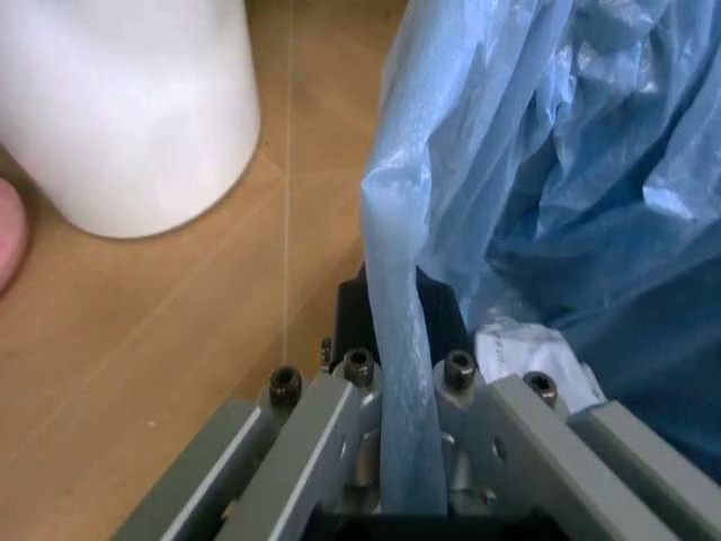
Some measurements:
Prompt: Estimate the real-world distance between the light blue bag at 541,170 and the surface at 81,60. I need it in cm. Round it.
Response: The distance is about 42 centimeters.

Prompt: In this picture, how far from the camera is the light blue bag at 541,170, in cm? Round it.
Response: 20 centimeters.

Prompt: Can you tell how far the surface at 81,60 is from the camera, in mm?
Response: It's about 356 millimeters away.

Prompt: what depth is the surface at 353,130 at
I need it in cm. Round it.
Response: I'd estimate 64 centimeters.

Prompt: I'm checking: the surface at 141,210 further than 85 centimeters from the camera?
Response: no

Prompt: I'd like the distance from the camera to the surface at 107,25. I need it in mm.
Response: Estimated at 349 millimeters.

